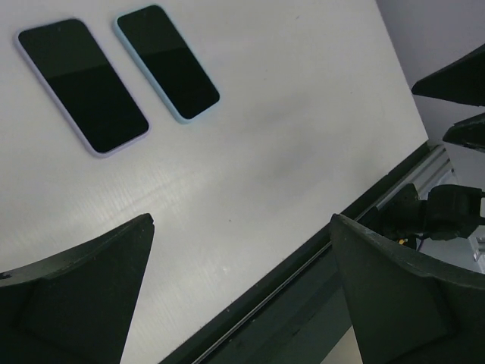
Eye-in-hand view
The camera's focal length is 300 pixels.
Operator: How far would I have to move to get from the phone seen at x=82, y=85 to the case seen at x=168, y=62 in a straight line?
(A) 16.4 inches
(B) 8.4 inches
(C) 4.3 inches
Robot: C
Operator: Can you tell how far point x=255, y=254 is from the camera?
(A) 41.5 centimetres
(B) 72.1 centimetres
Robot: A
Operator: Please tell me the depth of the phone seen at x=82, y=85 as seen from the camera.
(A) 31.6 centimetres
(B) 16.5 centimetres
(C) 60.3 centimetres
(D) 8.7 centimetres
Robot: A
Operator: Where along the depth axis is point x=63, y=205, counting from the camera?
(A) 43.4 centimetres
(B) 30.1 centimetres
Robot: B
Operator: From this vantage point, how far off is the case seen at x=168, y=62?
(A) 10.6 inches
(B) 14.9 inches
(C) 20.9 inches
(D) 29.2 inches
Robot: B
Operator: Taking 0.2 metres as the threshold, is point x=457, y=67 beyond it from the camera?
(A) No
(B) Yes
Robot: B
